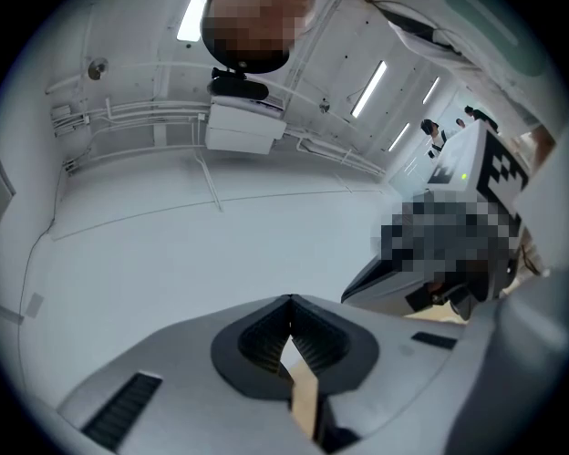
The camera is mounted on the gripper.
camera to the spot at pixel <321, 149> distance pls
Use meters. ~2.02 metres
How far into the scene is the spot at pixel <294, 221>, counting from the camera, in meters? ~1.32 metres
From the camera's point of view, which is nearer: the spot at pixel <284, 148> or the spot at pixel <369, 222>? the spot at pixel <369, 222>
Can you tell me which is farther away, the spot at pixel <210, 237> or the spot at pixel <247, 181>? the spot at pixel <247, 181>
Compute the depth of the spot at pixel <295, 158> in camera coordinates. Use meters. ~2.42 metres
